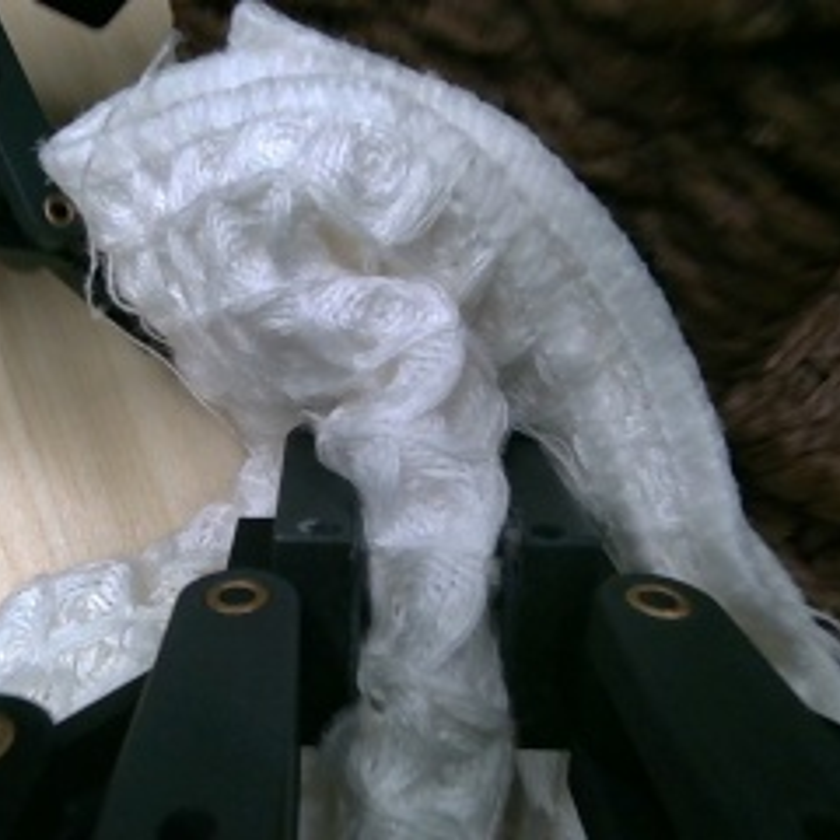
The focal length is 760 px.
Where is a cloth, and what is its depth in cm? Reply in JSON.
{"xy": [383, 334], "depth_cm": 8.3}
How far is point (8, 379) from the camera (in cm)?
16.2
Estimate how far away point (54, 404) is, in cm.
16.0
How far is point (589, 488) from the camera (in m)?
0.091
